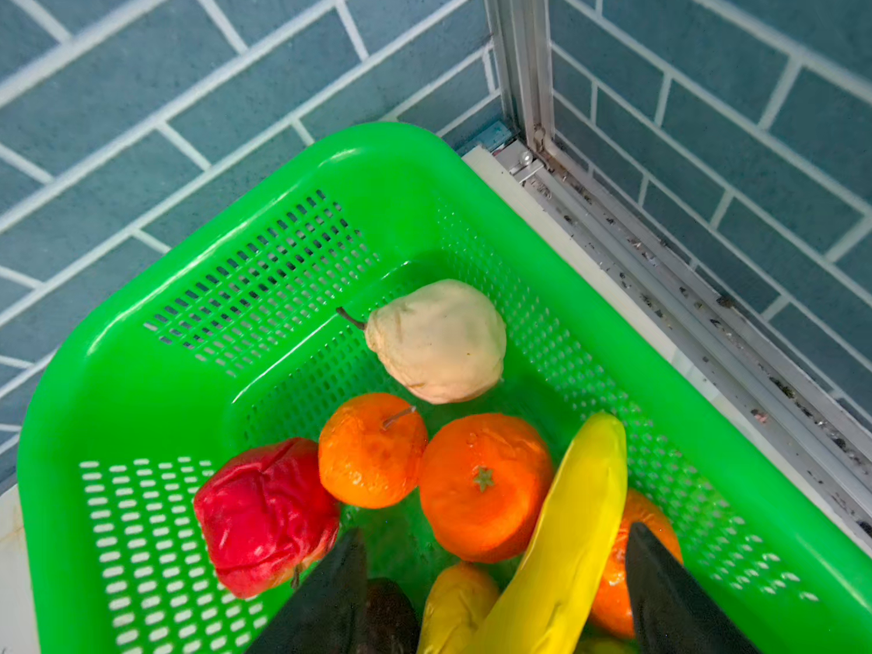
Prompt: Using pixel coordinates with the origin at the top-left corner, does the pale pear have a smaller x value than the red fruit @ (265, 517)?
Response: no

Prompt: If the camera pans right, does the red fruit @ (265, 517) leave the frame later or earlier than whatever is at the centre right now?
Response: earlier

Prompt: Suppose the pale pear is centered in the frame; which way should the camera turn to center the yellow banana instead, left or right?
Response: right

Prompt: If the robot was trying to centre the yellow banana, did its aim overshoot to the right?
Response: no

